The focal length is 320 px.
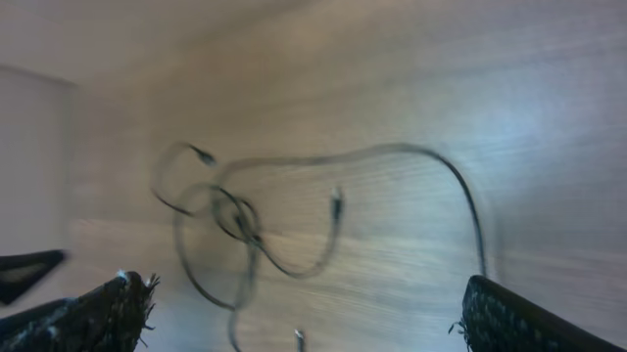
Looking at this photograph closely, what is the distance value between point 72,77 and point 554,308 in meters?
1.122

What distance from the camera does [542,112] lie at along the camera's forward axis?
1.110ft

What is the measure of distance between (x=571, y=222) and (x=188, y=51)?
68.2 cm

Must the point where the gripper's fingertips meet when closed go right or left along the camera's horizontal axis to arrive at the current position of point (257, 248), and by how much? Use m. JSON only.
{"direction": "left", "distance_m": 0.091}

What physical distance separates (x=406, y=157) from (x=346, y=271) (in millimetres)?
180

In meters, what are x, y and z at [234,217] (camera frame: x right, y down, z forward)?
(-0.135, 0.077, 0.565)

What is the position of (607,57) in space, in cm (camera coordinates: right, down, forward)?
(29.4, -11.6, 31.2)

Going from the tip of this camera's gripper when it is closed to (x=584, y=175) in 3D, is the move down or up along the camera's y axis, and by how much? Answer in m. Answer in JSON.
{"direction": "up", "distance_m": 0.034}

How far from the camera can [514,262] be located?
347 millimetres

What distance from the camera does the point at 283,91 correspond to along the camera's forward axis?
51.8cm

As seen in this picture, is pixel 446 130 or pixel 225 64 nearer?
pixel 446 130

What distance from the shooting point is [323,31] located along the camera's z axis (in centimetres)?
48.2

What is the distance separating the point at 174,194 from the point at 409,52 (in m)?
0.517

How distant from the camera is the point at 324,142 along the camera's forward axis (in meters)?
0.476

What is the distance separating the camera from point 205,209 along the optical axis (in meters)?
0.606

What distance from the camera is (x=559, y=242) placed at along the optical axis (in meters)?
0.327

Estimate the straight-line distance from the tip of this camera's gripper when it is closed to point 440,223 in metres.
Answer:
0.335

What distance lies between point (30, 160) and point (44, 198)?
0.109 m

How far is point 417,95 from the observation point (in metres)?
0.407

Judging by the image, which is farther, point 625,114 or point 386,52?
point 386,52

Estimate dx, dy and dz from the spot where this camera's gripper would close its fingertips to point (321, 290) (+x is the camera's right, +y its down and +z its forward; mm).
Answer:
(17, 138, 376)

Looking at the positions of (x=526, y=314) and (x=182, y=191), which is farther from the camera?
(x=182, y=191)

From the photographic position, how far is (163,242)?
67.2cm

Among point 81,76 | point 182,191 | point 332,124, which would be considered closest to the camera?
point 332,124

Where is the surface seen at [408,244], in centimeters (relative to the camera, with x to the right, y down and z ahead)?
(12.5, 9.1, 40.8)

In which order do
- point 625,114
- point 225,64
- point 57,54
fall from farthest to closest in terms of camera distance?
point 57,54 > point 225,64 > point 625,114

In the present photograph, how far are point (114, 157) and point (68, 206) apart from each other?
27.8 cm
